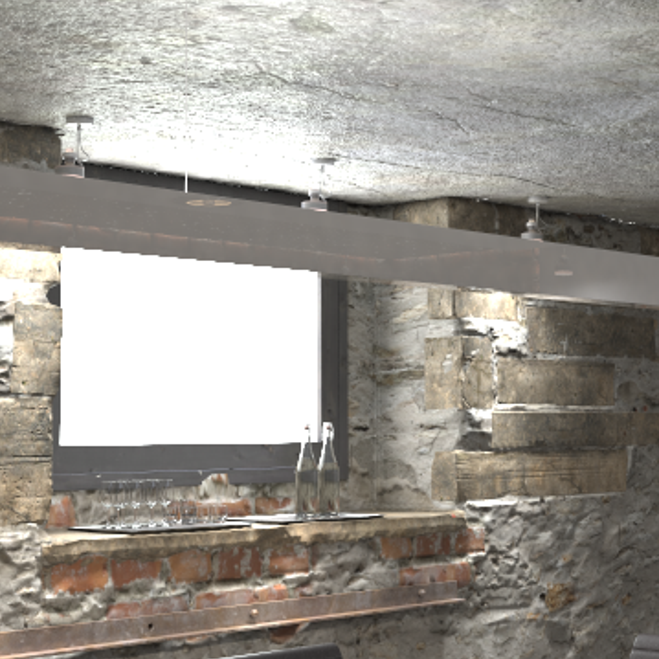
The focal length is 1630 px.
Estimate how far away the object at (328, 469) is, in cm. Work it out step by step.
Opposite edges: (329, 422), (328, 516)
Physical span ~ 29.9 cm
Apparent span = sqrt((329 - 328)**2 + (516 - 422)**2) = 94 px
Depth = focal length * physical span / apparent span = 1630 * 29.9 / 94 = 518.5 cm
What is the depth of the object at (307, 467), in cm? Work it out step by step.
Opposite edges: (306, 426), (304, 519)
Physical span ~ 28.7 cm
Apparent span = sqrt((306 - 304)**2 + (519 - 426)**2) = 93 px
Depth = focal length * physical span / apparent span = 1630 * 28.7 / 93 = 503.0 cm
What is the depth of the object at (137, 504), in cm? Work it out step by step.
Opposite edges: (101, 505), (173, 505)
Physical span ~ 20.4 cm
Apparent span = 173 - 101 = 72 px
Depth = focal length * physical span / apparent span = 1630 * 20.4 / 72 = 461.8 cm
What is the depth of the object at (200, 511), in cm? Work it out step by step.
Opposite edges: (163, 514), (226, 509)
Physical span ~ 18.7 cm
Apparent span = sqrt((226 - 163)**2 + (514 - 509)**2) = 63 px
Depth = focal length * physical span / apparent span = 1630 * 18.7 / 63 = 483.8 cm
